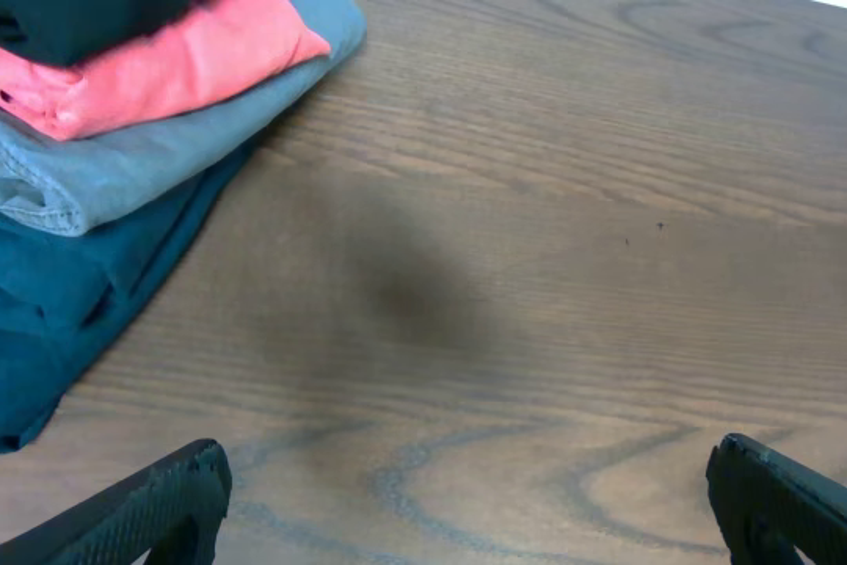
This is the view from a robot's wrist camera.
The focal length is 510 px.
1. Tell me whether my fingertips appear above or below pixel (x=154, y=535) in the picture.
above
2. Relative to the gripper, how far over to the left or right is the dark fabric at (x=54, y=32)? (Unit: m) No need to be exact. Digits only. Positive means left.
0.17
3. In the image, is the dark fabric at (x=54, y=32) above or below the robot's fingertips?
above
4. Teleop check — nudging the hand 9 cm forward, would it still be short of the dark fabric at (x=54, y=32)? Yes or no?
yes
